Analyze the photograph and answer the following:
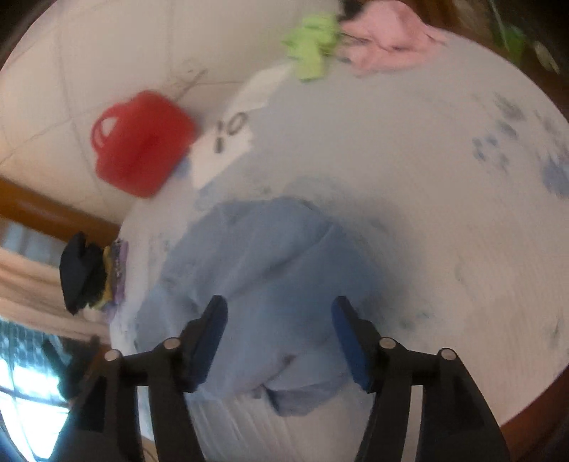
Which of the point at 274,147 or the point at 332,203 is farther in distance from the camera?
the point at 274,147

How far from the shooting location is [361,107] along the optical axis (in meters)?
0.277

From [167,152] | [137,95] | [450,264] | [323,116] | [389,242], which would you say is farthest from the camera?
[167,152]

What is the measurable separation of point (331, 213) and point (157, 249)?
18.46 inches

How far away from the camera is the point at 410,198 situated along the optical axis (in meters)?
0.210

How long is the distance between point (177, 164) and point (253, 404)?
2.062 ft

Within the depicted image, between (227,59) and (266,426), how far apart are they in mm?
877

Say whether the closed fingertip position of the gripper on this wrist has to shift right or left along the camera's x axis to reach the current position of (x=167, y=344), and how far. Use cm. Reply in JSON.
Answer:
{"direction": "left", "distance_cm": 4.8}

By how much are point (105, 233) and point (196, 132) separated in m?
0.705

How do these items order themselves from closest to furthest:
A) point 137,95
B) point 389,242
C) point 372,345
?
1. point 372,345
2. point 389,242
3. point 137,95

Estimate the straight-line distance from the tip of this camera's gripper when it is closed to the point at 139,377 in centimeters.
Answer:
9.1

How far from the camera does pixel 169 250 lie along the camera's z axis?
1.551 ft

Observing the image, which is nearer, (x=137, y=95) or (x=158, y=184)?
(x=137, y=95)

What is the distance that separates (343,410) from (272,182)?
0.332m

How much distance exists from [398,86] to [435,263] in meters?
0.274

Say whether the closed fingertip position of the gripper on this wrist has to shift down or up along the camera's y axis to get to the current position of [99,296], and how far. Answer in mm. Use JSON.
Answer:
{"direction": "down", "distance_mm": 148}

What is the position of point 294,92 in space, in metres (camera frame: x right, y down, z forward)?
(0.029, -0.311, 0.383)

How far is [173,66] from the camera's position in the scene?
1.551 ft

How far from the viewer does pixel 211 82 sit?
554mm

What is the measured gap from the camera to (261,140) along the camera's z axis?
1.277 ft

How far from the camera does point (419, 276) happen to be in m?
0.185

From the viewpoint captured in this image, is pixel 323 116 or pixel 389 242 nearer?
pixel 389 242

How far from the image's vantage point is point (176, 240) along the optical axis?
1.521 feet

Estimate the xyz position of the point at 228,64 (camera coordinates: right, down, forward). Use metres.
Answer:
(-0.163, -0.550, 0.507)

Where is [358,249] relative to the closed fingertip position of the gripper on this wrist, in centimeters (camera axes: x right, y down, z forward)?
(8.5, -2.7, 10.2)

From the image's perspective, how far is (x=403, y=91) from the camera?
0.236 metres

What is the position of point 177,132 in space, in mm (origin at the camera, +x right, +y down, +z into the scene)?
(-275, -289, 489)
